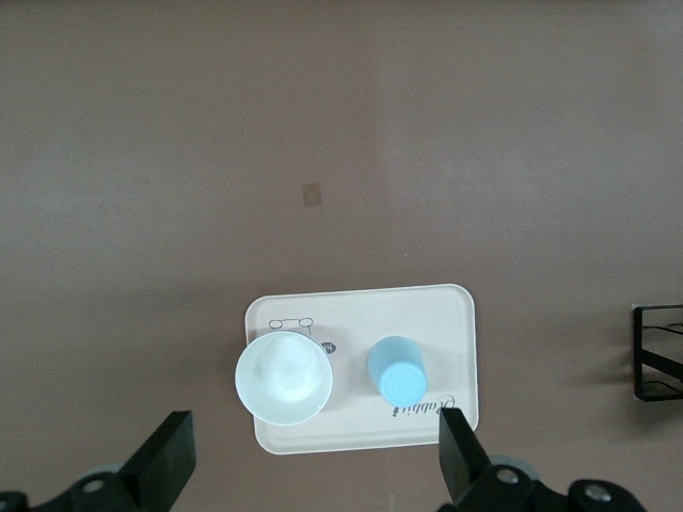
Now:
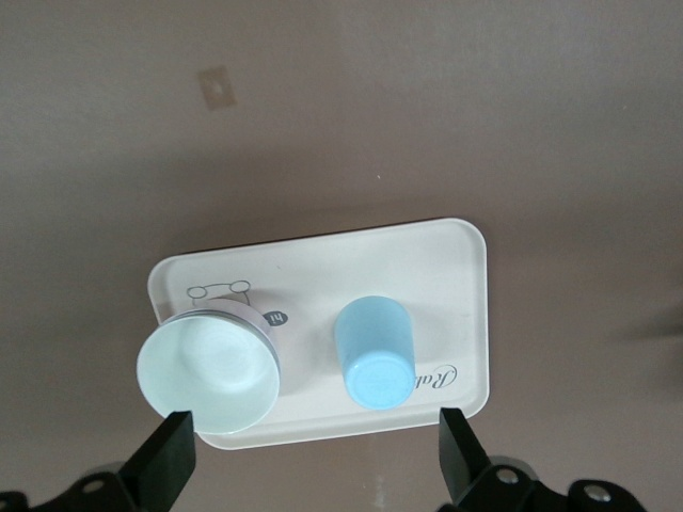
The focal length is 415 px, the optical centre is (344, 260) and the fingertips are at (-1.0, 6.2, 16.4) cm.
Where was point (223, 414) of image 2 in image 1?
[285, 410]
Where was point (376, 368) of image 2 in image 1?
[400, 373]
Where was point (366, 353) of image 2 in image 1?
[394, 363]
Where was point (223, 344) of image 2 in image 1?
[290, 362]
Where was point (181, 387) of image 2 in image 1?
[257, 391]
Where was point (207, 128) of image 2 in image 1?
[302, 217]
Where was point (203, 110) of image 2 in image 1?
[301, 207]
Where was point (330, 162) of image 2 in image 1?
[375, 243]
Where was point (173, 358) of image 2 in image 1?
[254, 370]
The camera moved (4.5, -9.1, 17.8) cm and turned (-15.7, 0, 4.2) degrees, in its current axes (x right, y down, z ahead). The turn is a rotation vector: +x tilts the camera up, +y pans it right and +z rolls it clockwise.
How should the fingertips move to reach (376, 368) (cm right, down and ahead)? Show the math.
Same point in image 1: (400, 373)
Lens distortion: small
Without the rotation = (400, 373) rotated by (15.7, 0, -4.2) degrees = (402, 252)
Shift in y = 252 - 368 = -116 px
Pixels from centre = 252 - 260 = -8 px
Depth = (focal length * move down - pixels from centre * move ahead) / shift = (415 * (-9.1) - (-8) * 17.8) / (-116) = (-3776.5 - (-142.4)) / (-116) = -3634.1 / (-116) = 31.3 cm
Right of the camera = (x - centre x) * depth / focal length = (376 - 344) * 31.3 / 415 = 2.4 cm
Down from the camera = (y - centre y) * depth / focal length = (368 - 260) * 31.3 / 415 = 8.1 cm
Offset = (right, down, depth) - fingertips = (2.4, 8.1, 31.3) - (-1.0, 6.2, 16.4) = (3.4, 1.9, 14.9) cm
Between the fingers? no
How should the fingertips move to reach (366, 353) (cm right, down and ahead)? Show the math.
Same point in image 1: (394, 363)
Lens distortion: small
Without the rotation = (394, 363) rotated by (15.7, 0, -4.2) degrees = (396, 244)
Shift in y = 244 - 353 = -109 px
Pixels from centre = 244 - 260 = -16 px
Depth = (focal length * move down - pixels from centre * move ahead) / shift = (415 * (-9.1) - (-16) * 17.8) / (-109) = (-3776.5 - (-284.8)) / (-109) = -3491.7 / (-109) = 32.0 cm
Right of the camera = (x - centre x) * depth / focal length = (366 - 344) * 32.0 / 415 = 1.7 cm
Down from the camera = (y - centre y) * depth / focal length = (353 - 260) * 32.0 / 415 = 7.2 cm
Offset = (right, down, depth) - fingertips = (1.7, 7.2, 32.0) - (-1.0, 6.2, 16.4) = (2.7, 1.0, 15.6) cm
Between the fingers? no
